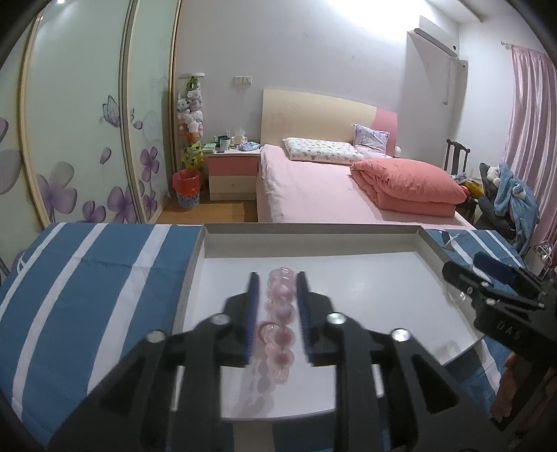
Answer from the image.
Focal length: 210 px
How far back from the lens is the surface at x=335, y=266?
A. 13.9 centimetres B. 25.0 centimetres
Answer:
B.
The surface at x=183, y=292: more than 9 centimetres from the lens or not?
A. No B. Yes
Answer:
B.
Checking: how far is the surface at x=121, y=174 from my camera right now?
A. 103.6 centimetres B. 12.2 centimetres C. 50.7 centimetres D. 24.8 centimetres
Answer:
A.
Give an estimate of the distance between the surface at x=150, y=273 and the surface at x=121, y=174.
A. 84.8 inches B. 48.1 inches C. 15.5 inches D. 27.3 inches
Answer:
B.
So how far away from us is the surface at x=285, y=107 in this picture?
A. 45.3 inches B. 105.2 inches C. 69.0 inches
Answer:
C.
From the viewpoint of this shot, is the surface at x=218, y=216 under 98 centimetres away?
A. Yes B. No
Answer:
B.
